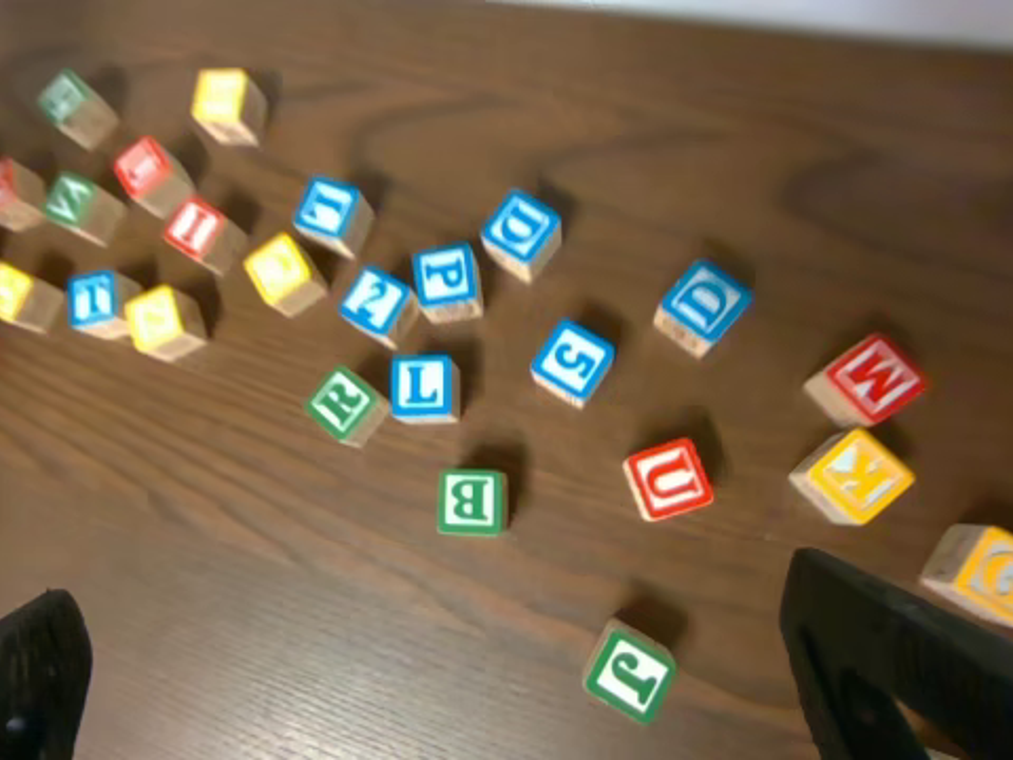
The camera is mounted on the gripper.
> Turn this photo 90° to the right: does the yellow-topped cube at pixel x=279, y=267 end up below or above the wooden block at pixel x=992, y=573?
above
> Suppose something hits the wooden block at pixel x=992, y=573 on the side opposite the yellow-topped cube at pixel x=279, y=267. Does the wooden block at pixel x=992, y=573 move left or right in the image?
left
